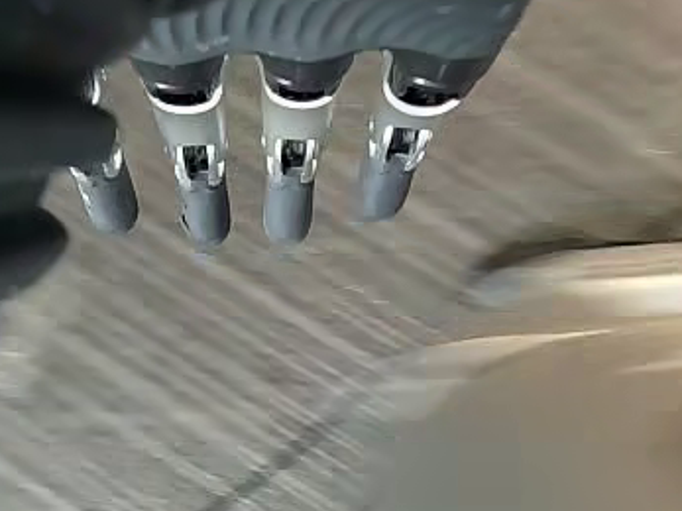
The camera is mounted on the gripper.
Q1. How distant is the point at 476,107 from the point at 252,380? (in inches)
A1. About 15 in.

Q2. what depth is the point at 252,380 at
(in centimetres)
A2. About 68 cm.

